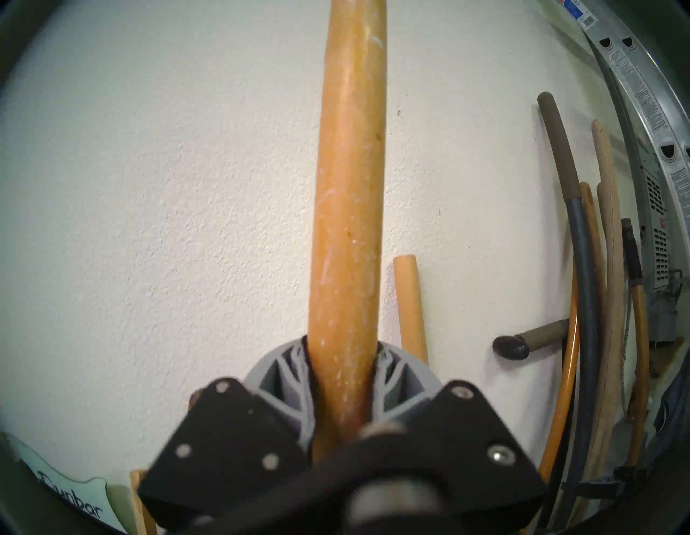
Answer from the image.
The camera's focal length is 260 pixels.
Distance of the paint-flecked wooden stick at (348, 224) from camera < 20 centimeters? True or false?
True
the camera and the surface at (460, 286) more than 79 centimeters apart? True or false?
False
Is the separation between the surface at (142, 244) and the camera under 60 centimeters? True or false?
True
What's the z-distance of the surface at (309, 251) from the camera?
About 32.2 centimeters
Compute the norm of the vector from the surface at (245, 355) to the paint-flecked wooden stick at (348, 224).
About 25.1 centimeters
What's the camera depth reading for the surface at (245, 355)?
About 29.4 centimeters
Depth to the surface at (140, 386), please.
About 25.7 centimeters
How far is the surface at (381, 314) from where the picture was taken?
About 35.0 centimeters
